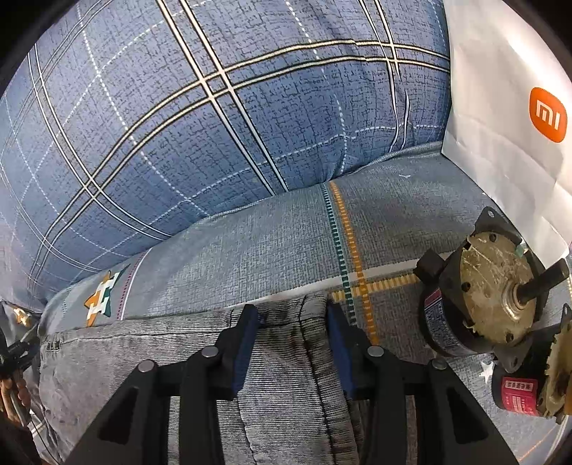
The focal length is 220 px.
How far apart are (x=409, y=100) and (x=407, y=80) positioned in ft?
0.066

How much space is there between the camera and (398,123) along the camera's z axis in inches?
6.27

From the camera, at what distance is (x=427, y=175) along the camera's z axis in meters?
0.166

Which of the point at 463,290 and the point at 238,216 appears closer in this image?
the point at 463,290

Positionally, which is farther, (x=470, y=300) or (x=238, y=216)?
(x=238, y=216)

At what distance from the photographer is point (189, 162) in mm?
163

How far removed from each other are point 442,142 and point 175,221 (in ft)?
0.974

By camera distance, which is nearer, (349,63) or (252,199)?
(349,63)

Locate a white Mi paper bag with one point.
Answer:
(518,107)

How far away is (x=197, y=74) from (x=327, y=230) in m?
0.150

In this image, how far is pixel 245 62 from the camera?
0.107 m

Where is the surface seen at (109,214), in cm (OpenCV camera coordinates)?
(-19.8, -3.8, 17.8)

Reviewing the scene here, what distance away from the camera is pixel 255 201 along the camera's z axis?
0.204 meters

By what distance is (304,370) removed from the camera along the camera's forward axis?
99mm

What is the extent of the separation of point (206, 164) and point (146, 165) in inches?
2.21

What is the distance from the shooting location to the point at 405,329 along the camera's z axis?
0.108 meters

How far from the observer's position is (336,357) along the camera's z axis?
87 mm

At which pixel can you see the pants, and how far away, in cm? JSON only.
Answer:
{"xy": [286, 376], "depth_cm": 9.9}

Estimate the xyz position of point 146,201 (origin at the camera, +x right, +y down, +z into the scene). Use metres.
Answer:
(-0.143, -0.048, 0.182)
